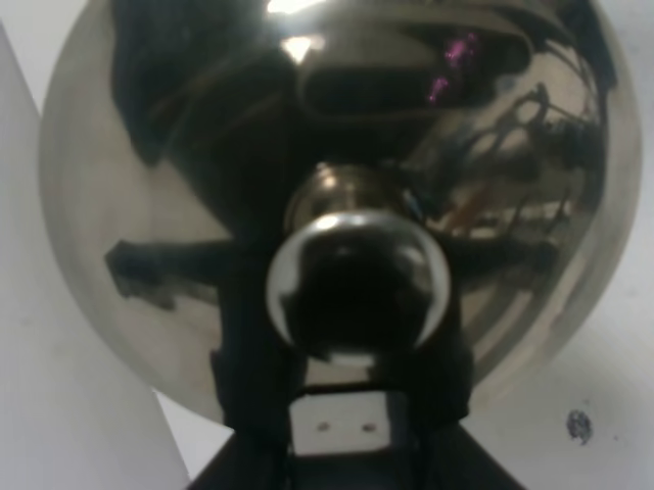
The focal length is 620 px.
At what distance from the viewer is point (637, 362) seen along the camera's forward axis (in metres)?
0.165

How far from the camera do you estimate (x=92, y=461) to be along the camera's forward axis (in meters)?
0.337

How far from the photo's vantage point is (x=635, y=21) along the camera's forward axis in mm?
143

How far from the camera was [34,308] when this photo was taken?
0.330 m

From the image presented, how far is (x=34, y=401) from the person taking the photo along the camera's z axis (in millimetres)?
322

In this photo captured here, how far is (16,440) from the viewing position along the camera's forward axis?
0.313m

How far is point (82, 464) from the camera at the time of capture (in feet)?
1.093
